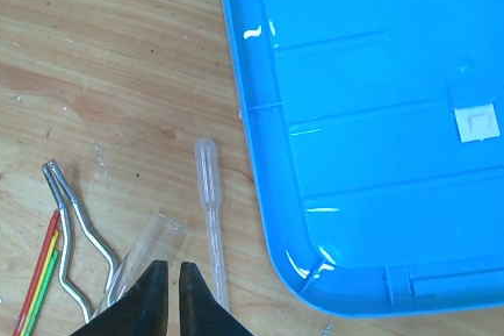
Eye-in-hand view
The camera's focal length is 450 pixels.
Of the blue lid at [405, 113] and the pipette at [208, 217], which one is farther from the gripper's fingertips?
the blue lid
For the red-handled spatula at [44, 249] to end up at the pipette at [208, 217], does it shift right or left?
right
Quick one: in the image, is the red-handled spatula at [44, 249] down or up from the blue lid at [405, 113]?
down
